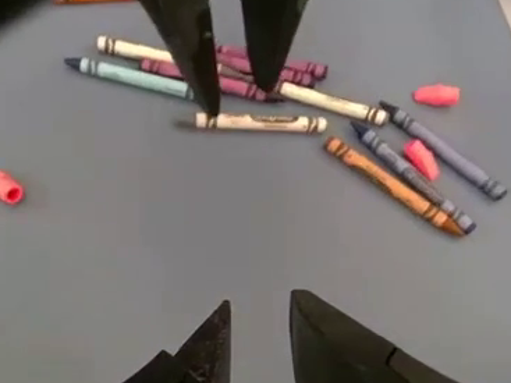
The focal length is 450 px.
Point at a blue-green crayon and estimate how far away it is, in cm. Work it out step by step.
Pixel: (365, 133)
Endpoints: (351, 122), (472, 230)
Span in the image = sqrt((472 - 351)^2 + (230 - 122)^2) = 162 px
Real span ≈ 9.2 cm
Depth = focal length * real span / span in the image = 450 * 9.2 / 162 = 25.6 cm
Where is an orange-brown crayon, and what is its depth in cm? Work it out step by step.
Pixel: (337, 148)
Endpoints: (326, 140), (464, 235)
Span in the image = sqrt((464 - 326)^2 + (235 - 140)^2) = 168 px
Real span ≈ 9.4 cm
Depth = focal length * real span / span in the image = 450 * 9.4 / 168 = 25.2 cm
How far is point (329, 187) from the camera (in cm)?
25.9
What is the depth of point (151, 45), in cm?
28.7
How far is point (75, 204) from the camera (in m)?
0.237
